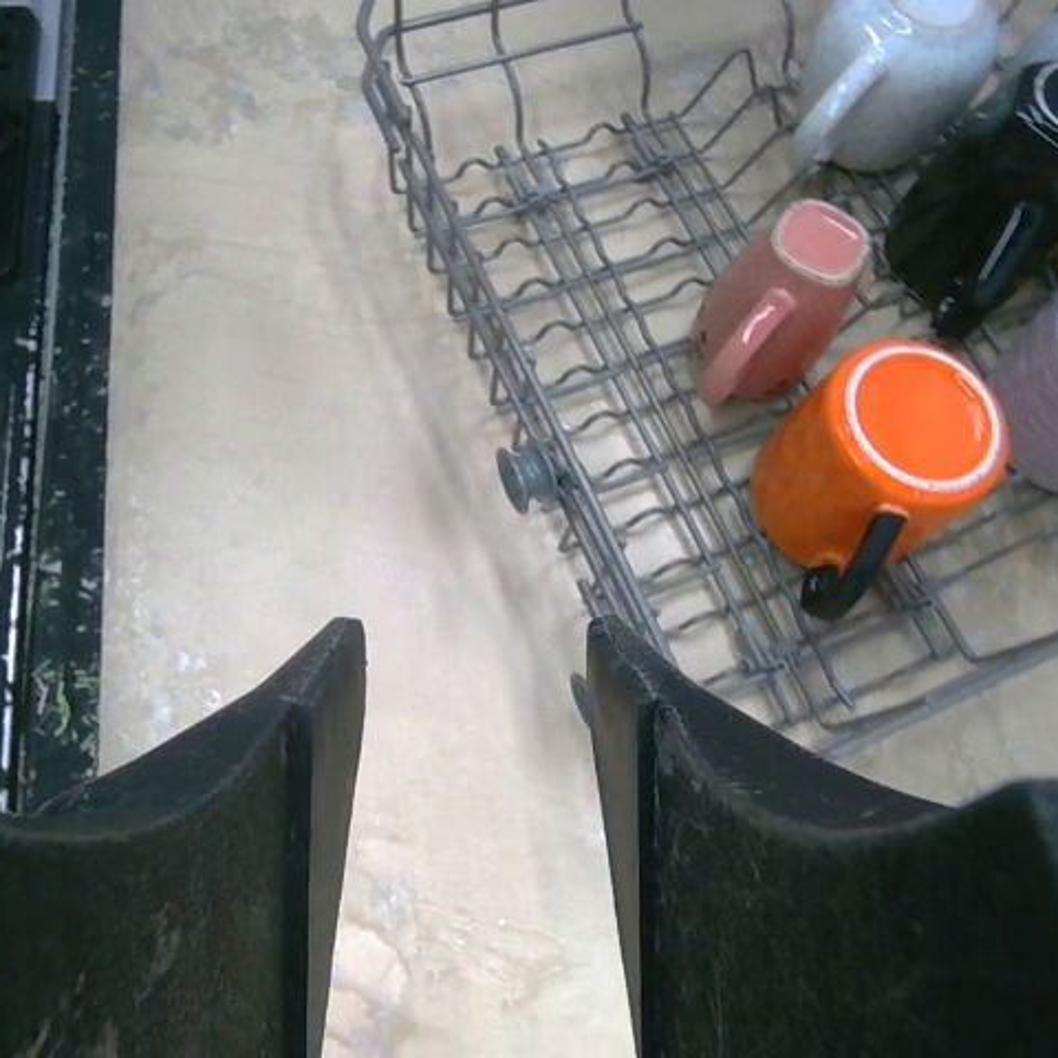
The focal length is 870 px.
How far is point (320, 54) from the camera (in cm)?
54.3
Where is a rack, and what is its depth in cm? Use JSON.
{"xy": [587, 148], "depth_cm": 52.4}
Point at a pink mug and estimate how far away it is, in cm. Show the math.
Pixel: (772, 309)
Edges: (701, 398), (852, 217)
Size in pixels = sqrt((852 - 701)**2 + (398 - 217)**2) = 236 px
Real size ~ 10.4 cm
Distance from the camera = focal length * real size / size in pixels = 870 * 10.4 / 236 = 38.3 cm
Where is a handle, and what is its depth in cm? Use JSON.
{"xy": [832, 589], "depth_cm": 38.4}
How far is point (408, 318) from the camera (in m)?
0.481
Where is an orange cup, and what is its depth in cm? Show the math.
Pixel: (891, 450)
Edges: (773, 545), (975, 378)
Size in pixels = sqrt((975 - 773)**2 + (545 - 378)**2) = 262 px
Real size ~ 11.5 cm
Distance from the camera = focal length * real size / size in pixels = 870 * 11.5 / 262 = 38.2 cm
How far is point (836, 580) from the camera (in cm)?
38.2
